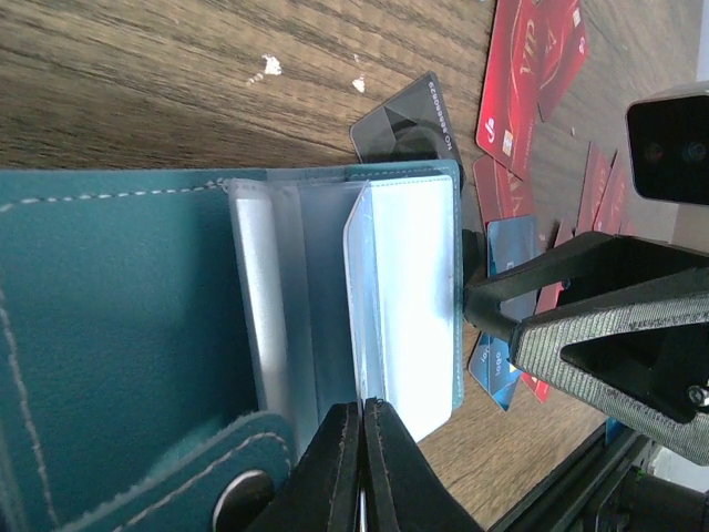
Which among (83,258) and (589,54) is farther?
(589,54)

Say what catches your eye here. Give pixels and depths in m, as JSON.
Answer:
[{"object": "holder", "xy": [110, 321], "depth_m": 0.079}]

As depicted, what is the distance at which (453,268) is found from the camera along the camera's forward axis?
0.163m

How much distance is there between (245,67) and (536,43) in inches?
7.05

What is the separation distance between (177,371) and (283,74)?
3.16 inches

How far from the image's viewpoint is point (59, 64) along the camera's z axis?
8.1 centimetres

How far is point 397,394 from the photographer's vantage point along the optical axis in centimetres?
14.6

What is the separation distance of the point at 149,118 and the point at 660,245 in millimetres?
189

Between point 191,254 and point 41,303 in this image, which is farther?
point 191,254

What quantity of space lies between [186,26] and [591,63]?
11.09 inches

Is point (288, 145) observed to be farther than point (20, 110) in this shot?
Yes

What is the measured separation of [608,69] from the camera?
0.313m

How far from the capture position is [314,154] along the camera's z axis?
0.126m

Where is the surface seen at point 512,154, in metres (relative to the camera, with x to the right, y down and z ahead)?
(0.075, -0.056, 0.212)

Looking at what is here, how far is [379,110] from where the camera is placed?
144mm

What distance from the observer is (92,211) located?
7.4 centimetres

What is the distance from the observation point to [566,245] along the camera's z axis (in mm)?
193

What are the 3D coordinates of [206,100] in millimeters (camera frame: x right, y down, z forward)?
(-36, -40, 102)
